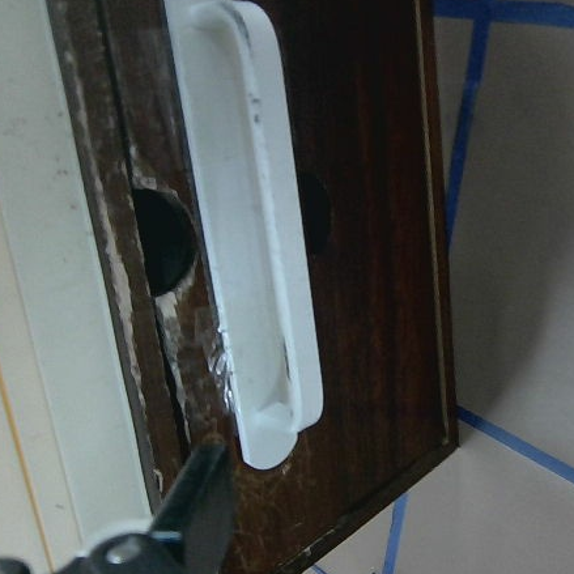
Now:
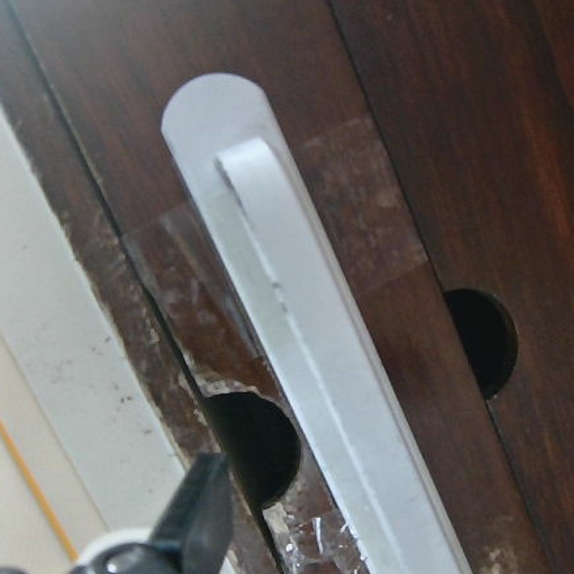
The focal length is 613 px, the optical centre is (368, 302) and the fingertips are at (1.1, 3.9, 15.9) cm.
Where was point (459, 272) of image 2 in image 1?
[309, 163]
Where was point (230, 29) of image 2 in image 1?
out of view
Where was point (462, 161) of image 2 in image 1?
[322, 88]
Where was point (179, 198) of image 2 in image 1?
[157, 23]
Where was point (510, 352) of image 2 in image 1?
[327, 229]
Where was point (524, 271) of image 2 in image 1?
[342, 176]
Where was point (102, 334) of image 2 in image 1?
[57, 108]
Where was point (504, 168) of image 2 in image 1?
[342, 103]
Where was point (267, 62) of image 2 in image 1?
out of view
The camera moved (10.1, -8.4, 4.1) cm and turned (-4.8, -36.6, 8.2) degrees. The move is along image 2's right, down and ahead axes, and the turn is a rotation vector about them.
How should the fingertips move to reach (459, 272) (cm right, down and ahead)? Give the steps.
Match in image 1: (309, 163)
Lens distortion: small
With the camera's turn undone = (309, 163) rotated by (4.8, 36.6, -8.2) degrees = (711, 60)
Parallax in x = 711 − 459 = 252 px
Pixels from centre = 711 − 368 = 343 px
Depth = (focal length × move right − pixels from centre × move ahead) / parallax = (613 × 10.1 − 343 × 4.1) / 252 = (6191.3 − 1406.3) / 252 = 4785 / 252 = 19.0 cm
Right of the camera = (x − centre x) × depth / focal length = (459 − 368) × 19.0 / 613 = 2.8 cm
Down from the camera = (y − centre y) × depth / focal length = (272 − 302) × 19.0 / 613 = -0.9 cm
From the fingertips = (right, down, depth) − fingertips = (2.8, -0.9, 19.0) − (1.1, 3.9, 15.9) = (1.7, -4.8, 3.1) cm
Between the fingers? no
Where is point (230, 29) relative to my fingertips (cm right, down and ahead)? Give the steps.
Match in image 1: out of view, so can't triangulate
Depth by eye ≈ 16.6 cm
Right of the camera = (x − centre x) × depth / focal length = (230 − 368) × 16.6 / 613 = -3.7 cm
Down from the camera = (y − centre y) × depth / focal length = (29 − 302) × 16.6 / 613 = -7.4 cm
From the fingertips = (right, down, depth) − fingertips = (-3.7, -7.4, 16.6) − (1.1, 3.9, 15.9) = (-4.8, -11.3, 0.7) cm
Between the fingers? no
